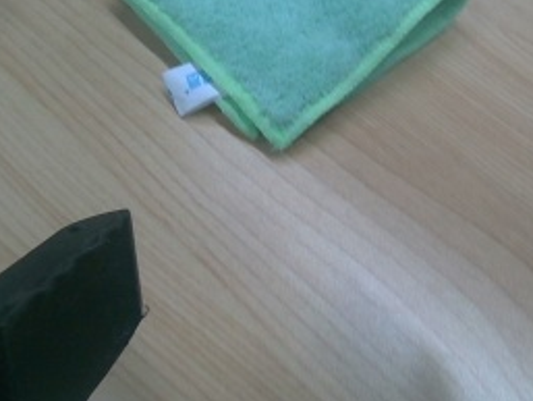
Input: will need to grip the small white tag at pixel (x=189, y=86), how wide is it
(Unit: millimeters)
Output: 19 millimeters
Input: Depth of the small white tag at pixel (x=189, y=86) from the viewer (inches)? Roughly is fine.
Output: 7 inches
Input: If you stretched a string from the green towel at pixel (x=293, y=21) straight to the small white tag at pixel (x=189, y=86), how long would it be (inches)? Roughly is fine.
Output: 2 inches
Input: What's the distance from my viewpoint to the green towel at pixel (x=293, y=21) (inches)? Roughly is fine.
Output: 8 inches
